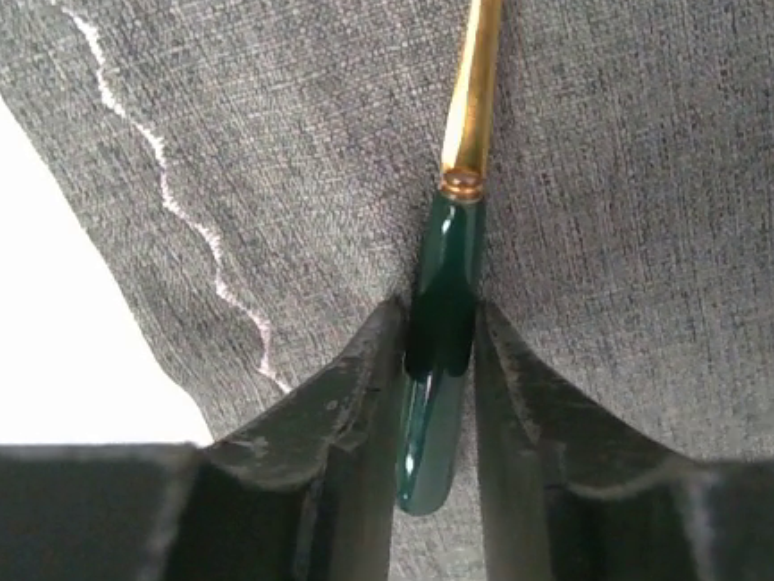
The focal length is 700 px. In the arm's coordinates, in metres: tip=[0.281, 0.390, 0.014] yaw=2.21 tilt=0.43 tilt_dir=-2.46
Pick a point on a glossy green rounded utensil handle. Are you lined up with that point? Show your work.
Glossy green rounded utensil handle: pixel (442, 319)
Spot straight below the gripper: (436, 313)
Error right in the picture ≈ 0.002 m
Error up in the picture ≈ 0.002 m
Picture right, in the arm's axes = (cos(yaw), sin(yaw)) = (cos(2.21), sin(2.21)) = (-0.597, 0.803)
Picture up, in the arm's axes = (-sin(yaw), cos(yaw)) = (-0.803, -0.597)
Move = error right × picture right + error up × picture up = 0.002 × (-0.597, 0.803) + 0.002 × (-0.803, -0.597) = (-0.003, 0.000) m
New position = tip + move = (0.281, 0.390) + (-0.003, 0.000) = (0.278, 0.390) m
Distance to move = √((-0.003)² + 0.000²) = 0.003 m
Lined up (within 0.02 m)? 0.003 < 0.02, so yes
